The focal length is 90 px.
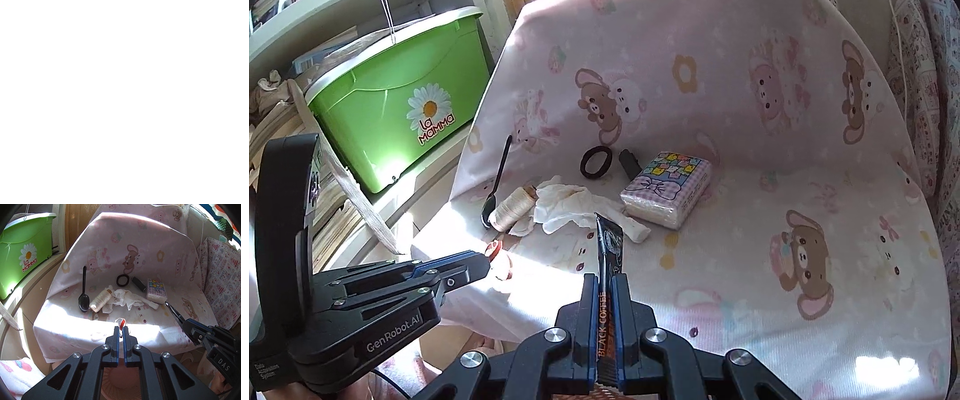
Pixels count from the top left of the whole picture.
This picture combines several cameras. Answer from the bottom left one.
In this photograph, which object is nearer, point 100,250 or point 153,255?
point 100,250

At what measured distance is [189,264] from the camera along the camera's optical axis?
0.780ft

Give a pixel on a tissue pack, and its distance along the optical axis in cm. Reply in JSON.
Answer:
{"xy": [156, 291], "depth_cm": 21.5}

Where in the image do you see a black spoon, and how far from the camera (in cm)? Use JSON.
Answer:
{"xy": [84, 294], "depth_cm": 18.7}

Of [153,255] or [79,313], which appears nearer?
[79,313]

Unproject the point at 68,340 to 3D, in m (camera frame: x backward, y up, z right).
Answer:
(-0.146, -0.068, -0.097)

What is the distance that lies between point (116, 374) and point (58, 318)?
456mm

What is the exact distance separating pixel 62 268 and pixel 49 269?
0.277m

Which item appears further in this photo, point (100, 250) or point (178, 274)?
point (178, 274)

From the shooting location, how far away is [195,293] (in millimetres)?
299

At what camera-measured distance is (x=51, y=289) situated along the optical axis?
7.57 inches

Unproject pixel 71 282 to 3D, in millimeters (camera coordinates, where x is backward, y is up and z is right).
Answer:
(-212, 58, -126)

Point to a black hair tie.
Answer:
(123, 280)

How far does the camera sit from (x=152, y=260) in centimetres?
23.7

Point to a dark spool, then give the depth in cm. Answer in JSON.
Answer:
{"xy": [138, 284], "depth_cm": 25.4}

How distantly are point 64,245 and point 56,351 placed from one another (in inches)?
21.95

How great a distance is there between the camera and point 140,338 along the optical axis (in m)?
0.159

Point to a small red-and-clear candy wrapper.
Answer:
(120, 321)

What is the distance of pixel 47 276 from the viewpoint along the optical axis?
33.5 centimetres

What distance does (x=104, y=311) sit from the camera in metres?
0.188

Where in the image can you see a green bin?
(22, 253)

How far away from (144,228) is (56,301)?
295 mm

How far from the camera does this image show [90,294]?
0.733 ft
